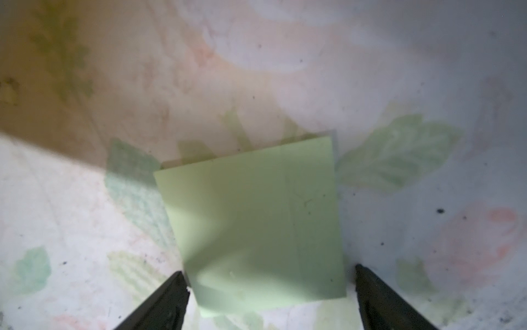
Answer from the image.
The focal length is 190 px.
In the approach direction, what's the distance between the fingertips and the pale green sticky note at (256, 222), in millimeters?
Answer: 6
